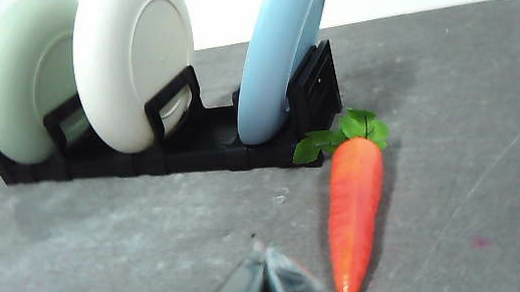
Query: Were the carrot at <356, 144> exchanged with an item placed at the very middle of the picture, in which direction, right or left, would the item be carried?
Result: right
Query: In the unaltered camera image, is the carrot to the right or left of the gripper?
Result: right
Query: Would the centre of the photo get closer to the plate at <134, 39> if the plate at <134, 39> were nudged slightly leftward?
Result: no
